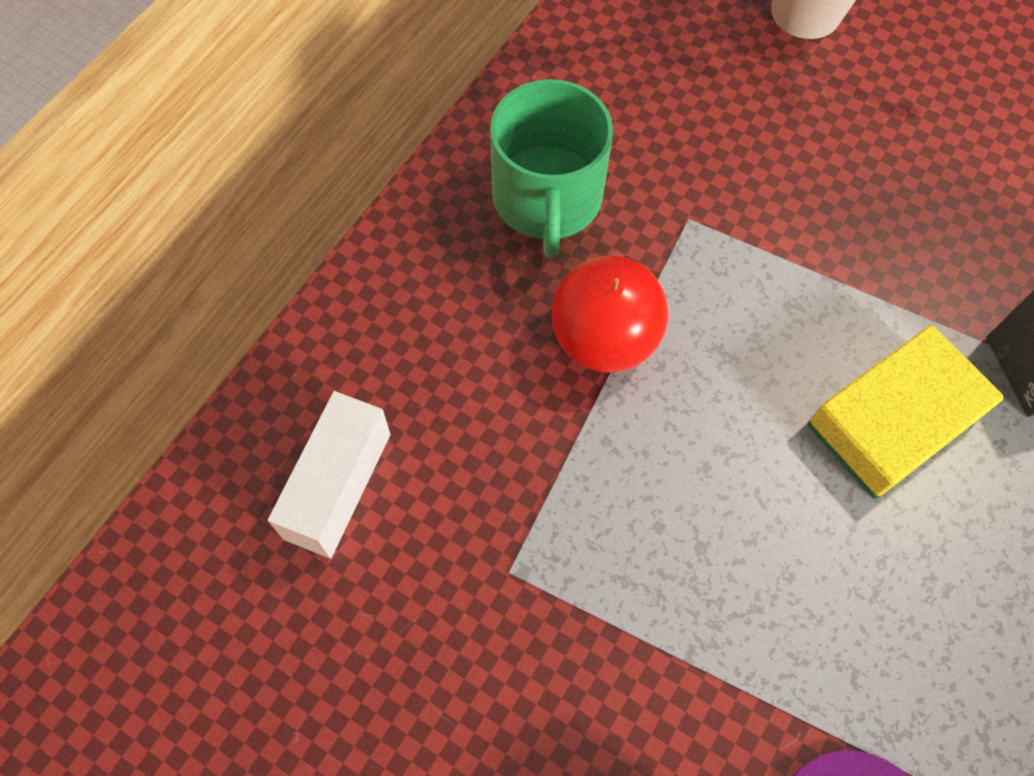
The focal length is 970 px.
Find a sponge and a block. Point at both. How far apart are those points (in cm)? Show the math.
Sponge: pixel (903, 410), depth: about 63.0 cm
Block: pixel (331, 475), depth: about 59.9 cm
Difference across the image: about 36.6 cm
Depth difference = 63.0 - 59.9 = 3.1 cm
Straight-line distance = sqrt(difference across the image^2 + depth difference^2) = sqrt(36.6^2 + 3.1^2) = 36.7 cm
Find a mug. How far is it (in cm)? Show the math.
Location: (550, 145)
Edges: (534, 237), (559, 80)
Apparent size = sqrt((559 - 534)^2 + (237 - 80)^2) = 159 px
Physical size: about 11.1 cm
Distance = focal length * physical size / apparent size = 970 * 11.1 / 159 = 67.7 cm
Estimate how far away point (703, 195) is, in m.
0.738
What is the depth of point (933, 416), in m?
0.628
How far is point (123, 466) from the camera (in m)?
0.909
